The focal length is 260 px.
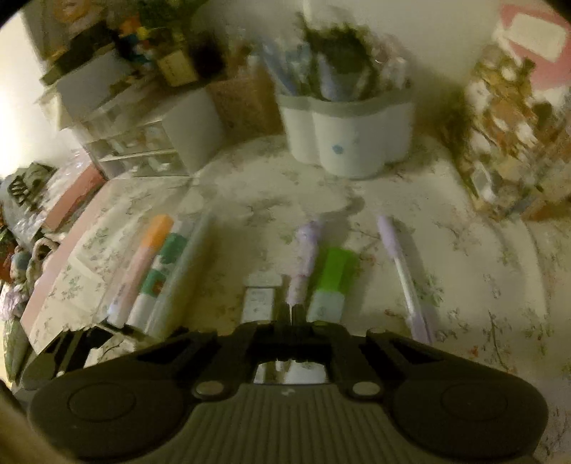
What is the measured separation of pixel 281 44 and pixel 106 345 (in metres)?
0.358

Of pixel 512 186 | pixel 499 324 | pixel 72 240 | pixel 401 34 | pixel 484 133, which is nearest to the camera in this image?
pixel 499 324

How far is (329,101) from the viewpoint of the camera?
21.3 centimetres

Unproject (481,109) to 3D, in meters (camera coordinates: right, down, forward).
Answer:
(0.209, -0.149, 0.201)

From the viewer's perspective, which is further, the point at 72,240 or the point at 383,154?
the point at 72,240

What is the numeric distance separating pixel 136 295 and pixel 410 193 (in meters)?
0.273

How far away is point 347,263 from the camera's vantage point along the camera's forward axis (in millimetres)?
200

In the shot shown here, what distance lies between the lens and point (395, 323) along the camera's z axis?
0.569ft

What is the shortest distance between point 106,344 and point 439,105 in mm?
484

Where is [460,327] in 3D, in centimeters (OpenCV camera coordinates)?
(12.5, 5.8, 15.7)

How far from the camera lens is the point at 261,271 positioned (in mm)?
226

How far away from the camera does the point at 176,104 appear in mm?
279

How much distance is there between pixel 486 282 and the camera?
0.170 metres

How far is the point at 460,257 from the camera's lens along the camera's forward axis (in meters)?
0.190

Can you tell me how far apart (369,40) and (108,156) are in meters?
0.422

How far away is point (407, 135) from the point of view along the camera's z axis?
0.246 m

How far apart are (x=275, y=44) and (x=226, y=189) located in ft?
0.575

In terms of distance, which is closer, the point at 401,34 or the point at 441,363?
the point at 441,363

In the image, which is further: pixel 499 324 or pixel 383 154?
pixel 383 154

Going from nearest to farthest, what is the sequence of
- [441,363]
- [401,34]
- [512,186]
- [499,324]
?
[441,363] → [499,324] → [512,186] → [401,34]

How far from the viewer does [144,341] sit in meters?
0.177

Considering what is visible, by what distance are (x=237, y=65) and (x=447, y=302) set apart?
0.350m

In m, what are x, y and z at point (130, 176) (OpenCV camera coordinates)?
(-0.265, -0.120, 0.379)
